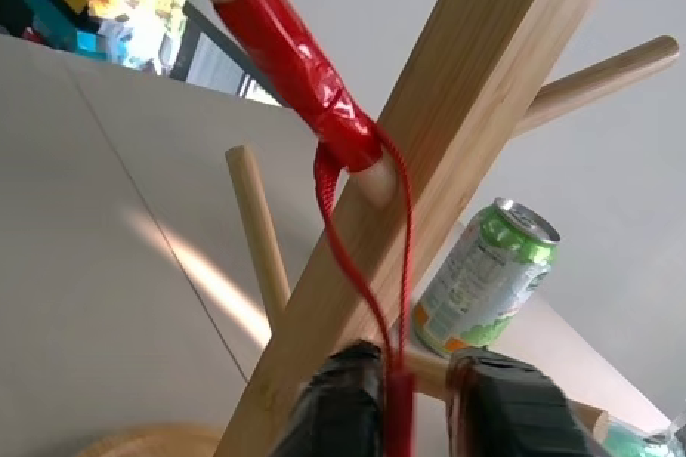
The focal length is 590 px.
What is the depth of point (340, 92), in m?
0.10
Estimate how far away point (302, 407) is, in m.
0.08
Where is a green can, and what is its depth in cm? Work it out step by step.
Pixel: (501, 256)
Edge pixels: (450, 256), (519, 308)
Apparent span = sqrt((519 - 450)^2 + (308 - 256)^2) = 86 px
Physical span ≈ 6.0 cm
Depth = focal length * physical span / apparent span = 590 * 6.0 / 86 = 41.2 cm
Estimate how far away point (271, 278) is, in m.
0.17
